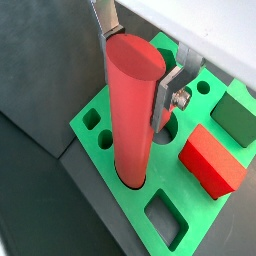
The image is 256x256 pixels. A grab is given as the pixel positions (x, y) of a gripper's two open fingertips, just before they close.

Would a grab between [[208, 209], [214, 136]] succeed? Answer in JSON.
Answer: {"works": true}

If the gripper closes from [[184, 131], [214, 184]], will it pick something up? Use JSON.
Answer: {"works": false, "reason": "finger_hits_object"}

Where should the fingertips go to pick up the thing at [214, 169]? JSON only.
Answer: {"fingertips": [[179, 137], [237, 195]]}

